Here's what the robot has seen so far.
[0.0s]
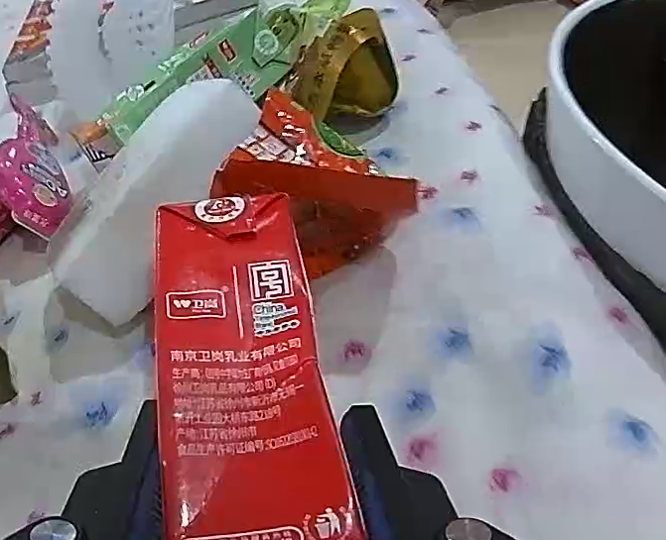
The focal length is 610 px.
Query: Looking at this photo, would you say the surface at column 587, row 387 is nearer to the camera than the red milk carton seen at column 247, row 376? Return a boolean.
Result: False
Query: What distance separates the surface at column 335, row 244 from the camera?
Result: 187 mm.
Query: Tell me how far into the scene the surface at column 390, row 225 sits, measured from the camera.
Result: 196 mm.
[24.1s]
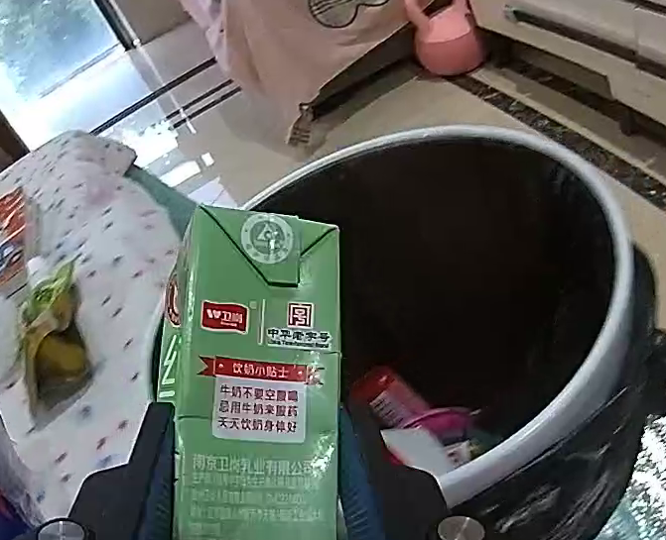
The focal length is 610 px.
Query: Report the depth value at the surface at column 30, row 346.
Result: 283 mm.
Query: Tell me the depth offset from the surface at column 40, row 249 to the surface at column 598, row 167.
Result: 545 mm.
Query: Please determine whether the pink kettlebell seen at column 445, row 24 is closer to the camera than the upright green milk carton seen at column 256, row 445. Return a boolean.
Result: False
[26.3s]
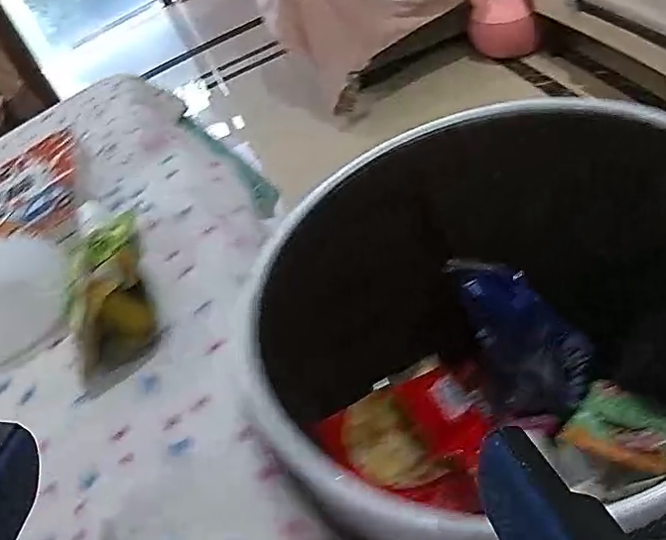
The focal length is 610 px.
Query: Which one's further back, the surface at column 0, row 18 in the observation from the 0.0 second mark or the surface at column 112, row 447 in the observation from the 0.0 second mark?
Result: The surface at column 0, row 18 in the observation from the 0.0 second mark.
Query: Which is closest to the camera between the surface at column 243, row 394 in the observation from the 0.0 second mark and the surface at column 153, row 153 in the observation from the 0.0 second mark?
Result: The surface at column 243, row 394 in the observation from the 0.0 second mark.
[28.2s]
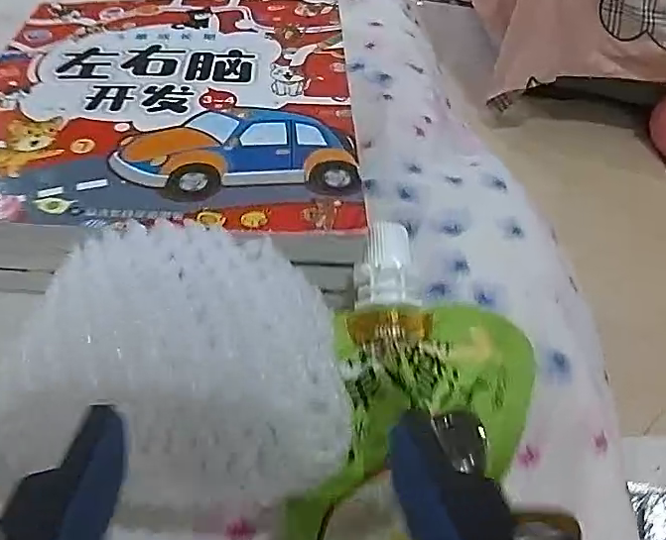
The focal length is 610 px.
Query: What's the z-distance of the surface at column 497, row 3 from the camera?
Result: 1133 mm.
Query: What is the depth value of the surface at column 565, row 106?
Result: 1278 mm.
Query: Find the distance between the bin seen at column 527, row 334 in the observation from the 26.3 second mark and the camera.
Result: 266 mm.
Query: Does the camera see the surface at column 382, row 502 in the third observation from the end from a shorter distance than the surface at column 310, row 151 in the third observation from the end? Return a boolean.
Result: True
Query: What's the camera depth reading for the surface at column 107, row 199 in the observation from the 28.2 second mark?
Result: 181 mm.
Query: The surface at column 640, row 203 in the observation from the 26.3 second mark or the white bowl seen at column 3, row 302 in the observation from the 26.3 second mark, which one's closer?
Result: The surface at column 640, row 203 in the observation from the 26.3 second mark.
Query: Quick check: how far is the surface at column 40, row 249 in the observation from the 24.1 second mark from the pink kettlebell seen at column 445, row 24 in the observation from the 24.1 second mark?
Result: 1180 mm.
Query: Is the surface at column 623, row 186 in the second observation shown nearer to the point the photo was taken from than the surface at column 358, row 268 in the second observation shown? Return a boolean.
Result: False
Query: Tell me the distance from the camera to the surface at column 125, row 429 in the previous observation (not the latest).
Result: 247 mm.
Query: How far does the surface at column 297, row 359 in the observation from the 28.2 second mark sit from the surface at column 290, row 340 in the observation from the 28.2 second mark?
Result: 4 mm.
